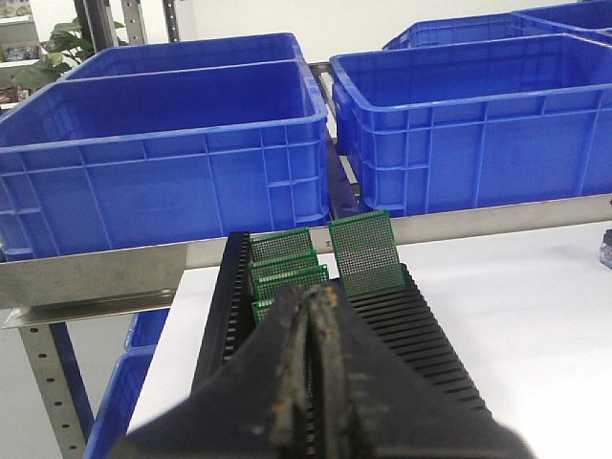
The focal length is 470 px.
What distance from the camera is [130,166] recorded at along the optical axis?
0.541 meters

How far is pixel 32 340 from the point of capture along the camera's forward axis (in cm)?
76.3

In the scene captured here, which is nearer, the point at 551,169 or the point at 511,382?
the point at 511,382

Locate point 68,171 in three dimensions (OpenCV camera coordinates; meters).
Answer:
(-0.271, -0.042, 0.538)

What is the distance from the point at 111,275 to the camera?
60.3cm

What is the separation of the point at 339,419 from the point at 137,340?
41.35 inches

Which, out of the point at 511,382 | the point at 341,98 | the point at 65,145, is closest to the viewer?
the point at 511,382

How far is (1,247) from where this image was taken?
0.595 metres

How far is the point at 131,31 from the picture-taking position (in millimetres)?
1500

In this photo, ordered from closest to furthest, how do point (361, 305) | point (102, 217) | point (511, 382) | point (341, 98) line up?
point (511, 382), point (361, 305), point (102, 217), point (341, 98)

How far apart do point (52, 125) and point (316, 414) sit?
77.3cm

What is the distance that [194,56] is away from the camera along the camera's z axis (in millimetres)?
1065

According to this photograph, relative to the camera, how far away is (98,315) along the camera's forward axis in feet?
2.072

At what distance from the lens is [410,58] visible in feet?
2.660

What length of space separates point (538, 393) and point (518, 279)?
0.168m

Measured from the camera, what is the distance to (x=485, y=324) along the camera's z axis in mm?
433

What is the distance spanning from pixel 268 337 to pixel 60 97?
32.13 inches

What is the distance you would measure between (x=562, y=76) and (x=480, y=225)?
15.80 inches

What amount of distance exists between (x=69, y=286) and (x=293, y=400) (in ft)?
2.013

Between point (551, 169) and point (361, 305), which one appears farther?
point (551, 169)

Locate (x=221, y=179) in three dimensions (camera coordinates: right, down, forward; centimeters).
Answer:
(-10.3, -3.5, 56.2)

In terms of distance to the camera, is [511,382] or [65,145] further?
[65,145]

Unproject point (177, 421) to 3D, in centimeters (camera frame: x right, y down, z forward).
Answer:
(-1.6, 2.7, 6.0)
